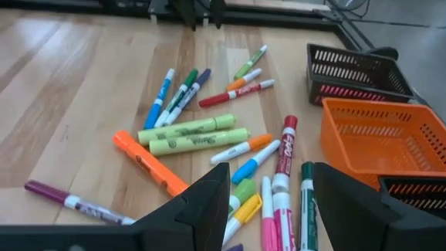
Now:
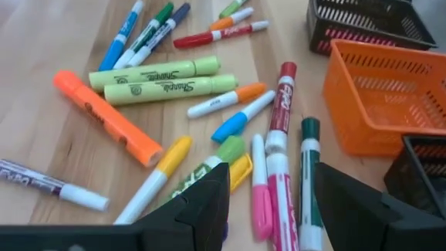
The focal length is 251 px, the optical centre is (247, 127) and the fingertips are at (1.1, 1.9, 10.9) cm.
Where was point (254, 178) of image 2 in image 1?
[263, 212]
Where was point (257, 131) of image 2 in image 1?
[265, 174]
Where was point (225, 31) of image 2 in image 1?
[239, 90]
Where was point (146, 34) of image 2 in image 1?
[177, 97]
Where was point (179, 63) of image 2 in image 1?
[203, 120]
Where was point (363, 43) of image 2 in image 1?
[349, 100]
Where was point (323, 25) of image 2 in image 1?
[318, 84]
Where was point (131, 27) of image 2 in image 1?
[166, 92]
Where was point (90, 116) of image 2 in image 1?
[139, 165]
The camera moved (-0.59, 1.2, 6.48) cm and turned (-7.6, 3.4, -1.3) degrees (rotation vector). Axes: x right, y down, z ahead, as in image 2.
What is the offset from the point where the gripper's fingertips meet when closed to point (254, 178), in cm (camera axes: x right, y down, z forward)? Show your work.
Same point in image 1: (263, 212)
Lens distortion: small
Without the rotation = (263, 212) rotated by (7.6, -3.4, 1.3) degrees = (246, 176)
Parallax in x = 246 - 254 = -8 px, too small to triangulate
Depth ≈ 19.6 cm
Right of the camera = (x - centre x) · depth / focal length = (254 - 247) · 19.6 / 251 = 0.5 cm
Down from the camera = (y - centre y) · depth / focal length = (178 - 127) · 19.6 / 251 = 4.0 cm
Offset = (right, down, depth) - fingertips = (0.5, 4.0, 19.6) - (1.1, 1.9, 10.9) = (-0.6, 2.1, 8.7) cm
Between the fingers? no
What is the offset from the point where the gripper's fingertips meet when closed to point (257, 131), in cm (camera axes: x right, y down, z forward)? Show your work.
Same point in image 1: (265, 174)
Lens distortion: small
Without the rotation = (265, 174) rotated by (7.6, -3.4, 1.3) degrees = (249, 140)
Parallax in y = 140 - 131 = 9 px, too small to triangulate
Depth ≈ 23.3 cm
Right of the camera = (x - centre x) · depth / focal length = (257 - 247) · 23.3 / 251 = 0.9 cm
Down from the camera = (y - centre y) · depth / focal length = (131 - 127) · 23.3 / 251 = 0.4 cm
Offset = (right, down, depth) - fingertips = (0.9, 0.4, 23.3) - (1.1, 1.9, 10.9) = (-0.2, -1.5, 12.4) cm
Between the fingers? no
